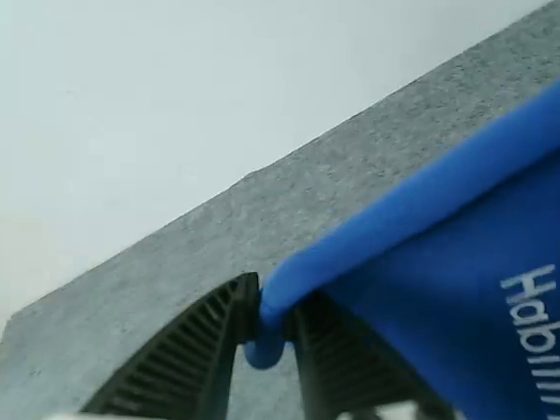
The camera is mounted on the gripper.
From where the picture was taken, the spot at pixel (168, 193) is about 48.3 cm away.
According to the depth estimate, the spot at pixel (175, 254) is 46.3 cm from the camera.
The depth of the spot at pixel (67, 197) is 47.1 cm.
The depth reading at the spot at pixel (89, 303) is 48.8 cm.
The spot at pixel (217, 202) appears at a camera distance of 48.5 cm.
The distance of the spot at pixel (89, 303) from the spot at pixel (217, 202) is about 17.9 cm.
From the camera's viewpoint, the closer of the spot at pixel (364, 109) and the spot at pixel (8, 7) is the spot at pixel (8, 7).
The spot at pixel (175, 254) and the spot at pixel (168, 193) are 6.9 cm apart.
